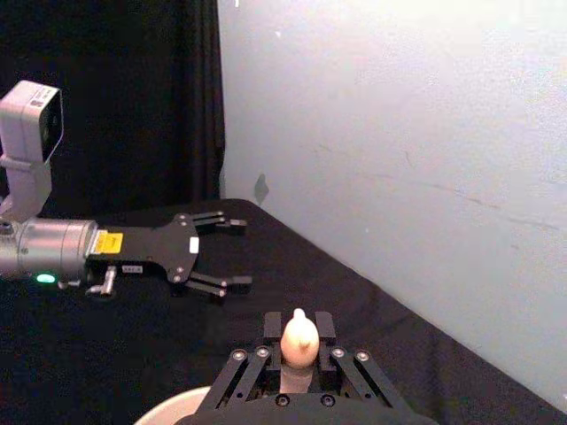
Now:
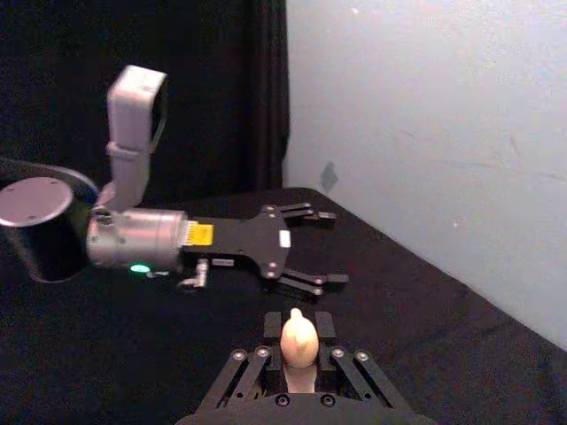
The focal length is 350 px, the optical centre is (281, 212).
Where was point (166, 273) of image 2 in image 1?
[78, 282]
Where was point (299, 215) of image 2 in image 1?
[211, 223]
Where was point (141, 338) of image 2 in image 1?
[53, 351]
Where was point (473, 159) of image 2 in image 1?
[378, 171]
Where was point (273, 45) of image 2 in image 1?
[207, 60]
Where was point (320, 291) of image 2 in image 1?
[224, 293]
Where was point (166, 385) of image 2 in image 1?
[75, 395]
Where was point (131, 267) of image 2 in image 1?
[37, 278]
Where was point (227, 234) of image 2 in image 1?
[136, 241]
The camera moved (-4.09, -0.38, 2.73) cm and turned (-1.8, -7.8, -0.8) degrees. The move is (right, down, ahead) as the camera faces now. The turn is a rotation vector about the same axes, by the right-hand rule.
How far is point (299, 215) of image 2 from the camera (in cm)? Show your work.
Same point in image 1: (211, 223)
Lens distortion: small
Corrected for the turn = (211, 223) rotated by (1.8, 7.8, 0.8) degrees = (259, 211)
Disparity in x = 259 − 299 = -40 px
Pixels from centre = 259 − 281 = -22 px
Depth = (focal length × move right − pixels from centre × move ahead) / disparity = (350 × (-4.09) − (-22) × 2.73) / (-40) = (-1431.5 − (-60.06)) / (-40) = -1371.44 / (-40) = 34.3 cm
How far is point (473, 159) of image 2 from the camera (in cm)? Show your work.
Same point in image 1: (378, 171)
Lens distortion: small
Corrected for the turn = (378, 171) rotated by (1.8, 7.8, 0.8) degrees = (433, 159)
Disparity in x = 433 − 473 = -40 px
Pixels from centre = 433 − 281 = 152 px
Depth = (focal length × move right − pixels from centre × move ahead) / disparity = (350 × (-4.09) − 152 × 2.73) / (-40) = (-1431.5 − 414.96) / (-40) = -1846.46 / (-40) = 46.2 cm
